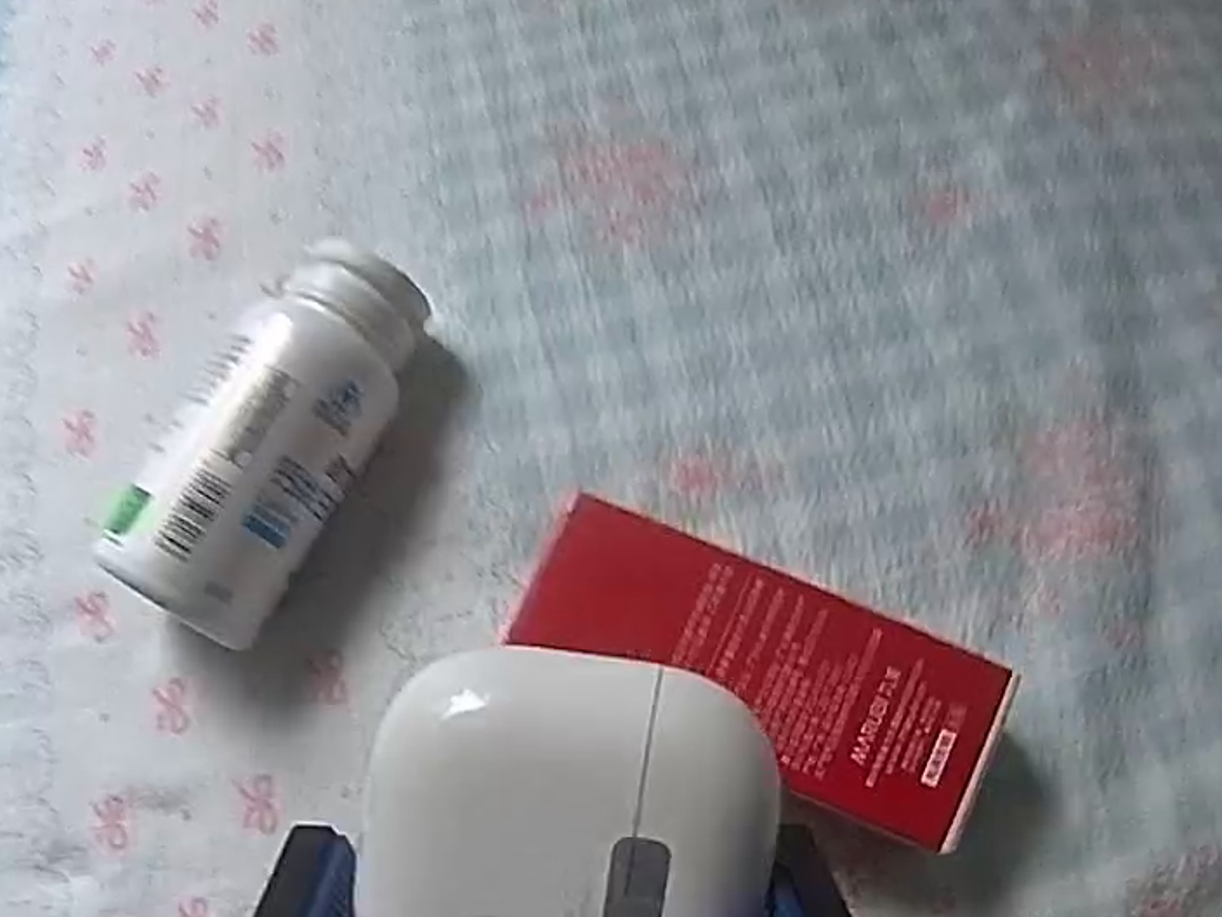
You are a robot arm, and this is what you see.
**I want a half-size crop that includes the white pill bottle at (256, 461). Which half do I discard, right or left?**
Right.

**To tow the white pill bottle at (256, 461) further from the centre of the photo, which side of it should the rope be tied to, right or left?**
Left.

